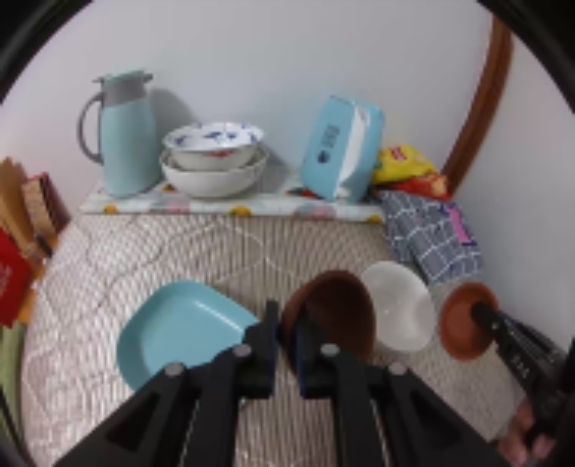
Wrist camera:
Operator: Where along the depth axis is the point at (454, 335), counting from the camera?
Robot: 5.6 inches
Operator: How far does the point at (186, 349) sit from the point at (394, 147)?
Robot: 22.5 inches
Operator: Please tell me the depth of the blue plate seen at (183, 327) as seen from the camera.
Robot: 8.5 inches
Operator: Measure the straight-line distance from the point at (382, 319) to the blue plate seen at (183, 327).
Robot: 10.0 inches
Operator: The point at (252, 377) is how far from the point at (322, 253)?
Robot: 11.1 inches
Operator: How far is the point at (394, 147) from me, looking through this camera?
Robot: 17.7 inches
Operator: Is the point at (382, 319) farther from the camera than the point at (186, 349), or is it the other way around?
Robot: The point at (382, 319)
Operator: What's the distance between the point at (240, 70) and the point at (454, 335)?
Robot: 20.7 inches
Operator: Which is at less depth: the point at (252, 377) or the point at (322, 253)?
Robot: The point at (252, 377)
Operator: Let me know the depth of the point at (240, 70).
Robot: 12.8 inches
